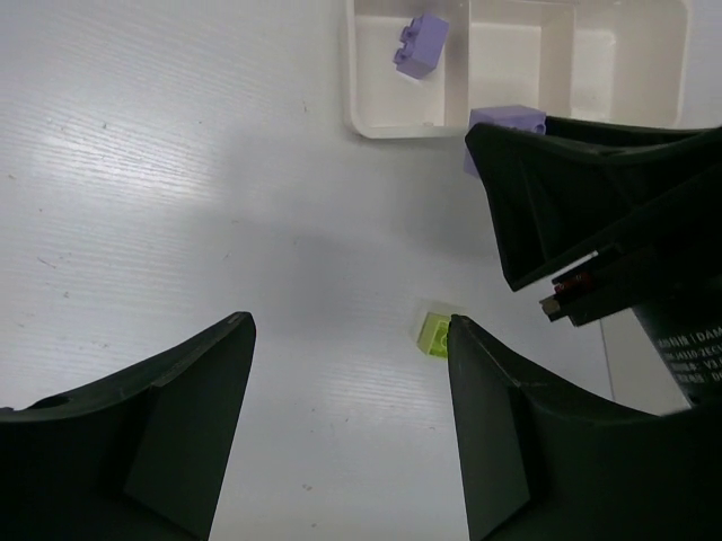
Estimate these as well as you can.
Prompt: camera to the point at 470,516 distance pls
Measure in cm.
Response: Close to 10.9 cm.

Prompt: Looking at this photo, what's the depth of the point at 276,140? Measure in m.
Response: 0.317 m, roughly.

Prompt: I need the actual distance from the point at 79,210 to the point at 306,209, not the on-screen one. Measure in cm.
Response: About 15.2 cm.

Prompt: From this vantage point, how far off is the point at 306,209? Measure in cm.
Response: 33.3 cm.

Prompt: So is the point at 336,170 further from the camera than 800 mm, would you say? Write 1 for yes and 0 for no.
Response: 0

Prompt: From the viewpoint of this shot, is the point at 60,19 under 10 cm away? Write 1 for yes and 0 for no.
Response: 0

